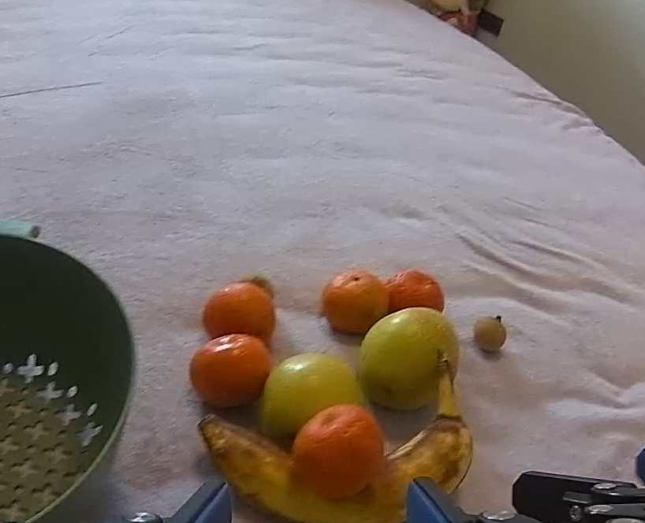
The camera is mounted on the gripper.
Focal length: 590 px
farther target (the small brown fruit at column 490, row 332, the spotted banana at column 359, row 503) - the small brown fruit
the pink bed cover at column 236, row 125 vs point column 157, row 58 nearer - the pink bed cover at column 236, row 125
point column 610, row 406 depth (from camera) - 421 millimetres
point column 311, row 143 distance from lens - 657 millimetres
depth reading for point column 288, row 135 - 663 millimetres
